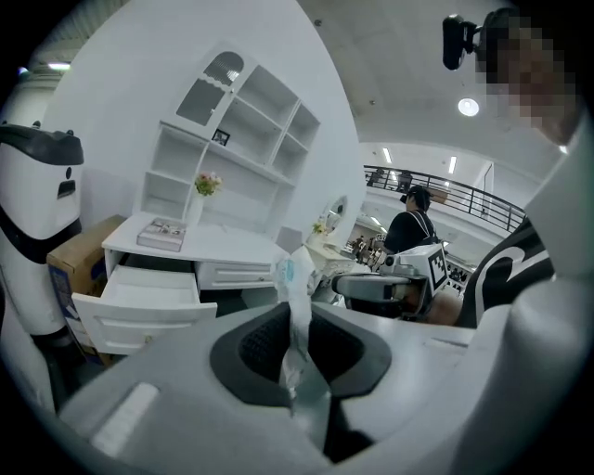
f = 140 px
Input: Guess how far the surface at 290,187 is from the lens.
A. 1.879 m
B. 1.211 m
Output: B. 1.211 m
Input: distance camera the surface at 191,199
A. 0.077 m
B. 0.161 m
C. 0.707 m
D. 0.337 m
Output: C. 0.707 m
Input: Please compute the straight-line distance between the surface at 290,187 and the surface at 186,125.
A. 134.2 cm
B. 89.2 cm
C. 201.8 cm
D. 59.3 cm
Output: B. 89.2 cm
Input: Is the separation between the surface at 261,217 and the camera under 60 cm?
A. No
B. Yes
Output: A. No
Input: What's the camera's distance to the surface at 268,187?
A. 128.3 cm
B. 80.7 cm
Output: A. 128.3 cm
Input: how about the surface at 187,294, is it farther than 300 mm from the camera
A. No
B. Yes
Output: B. Yes
